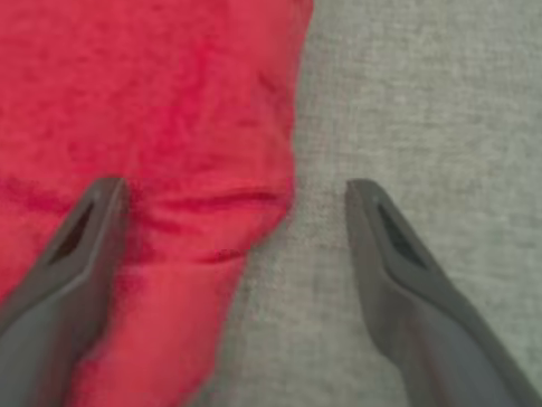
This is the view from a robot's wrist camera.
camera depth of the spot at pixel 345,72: 5.0 in
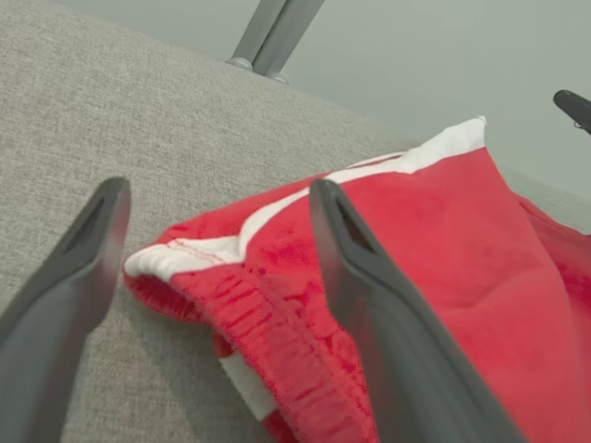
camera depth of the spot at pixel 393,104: 28.0 in
